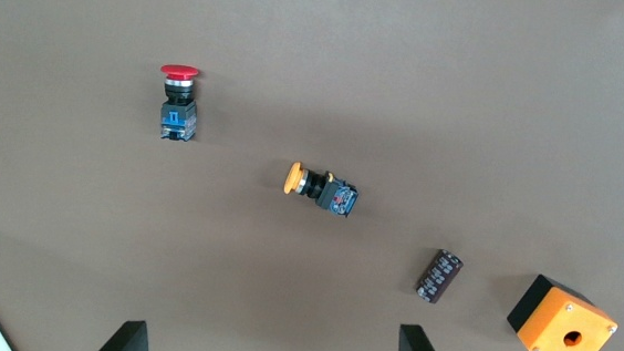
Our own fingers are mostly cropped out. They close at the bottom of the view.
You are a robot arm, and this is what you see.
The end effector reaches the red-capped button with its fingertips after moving 4.7 in to the left, 5.4 in up and 11.8 in forward.
